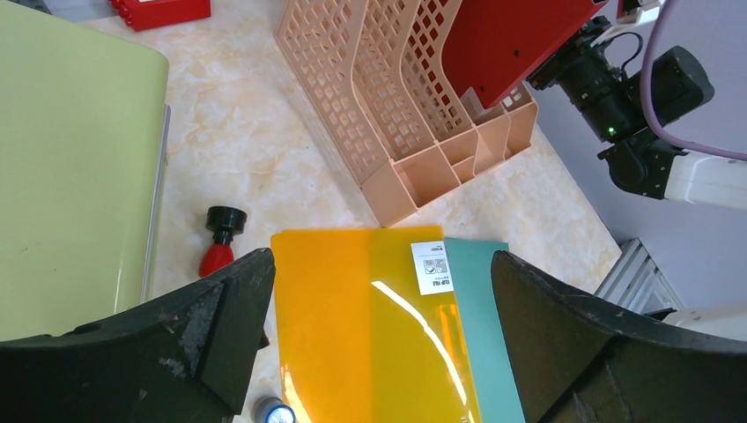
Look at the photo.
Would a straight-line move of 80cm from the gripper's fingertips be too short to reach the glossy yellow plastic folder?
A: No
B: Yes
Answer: A
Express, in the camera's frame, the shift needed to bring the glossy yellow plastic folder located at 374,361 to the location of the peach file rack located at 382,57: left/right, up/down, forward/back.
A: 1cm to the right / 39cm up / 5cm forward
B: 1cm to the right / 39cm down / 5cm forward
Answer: A
